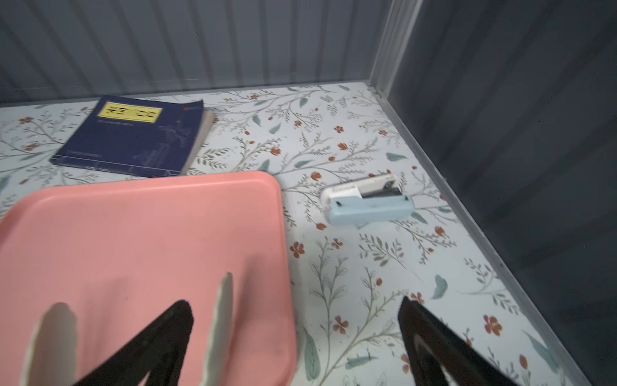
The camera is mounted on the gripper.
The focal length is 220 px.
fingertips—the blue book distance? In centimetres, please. The fingertips are 34.5 cm from the blue book.
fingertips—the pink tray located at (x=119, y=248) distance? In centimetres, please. The fingertips are 23.2 cm from the pink tray.
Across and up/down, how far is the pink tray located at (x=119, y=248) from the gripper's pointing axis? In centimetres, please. It's 19.1 cm to the left and 6.5 cm down.
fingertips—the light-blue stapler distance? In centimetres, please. The fingertips are 17.5 cm from the light-blue stapler.
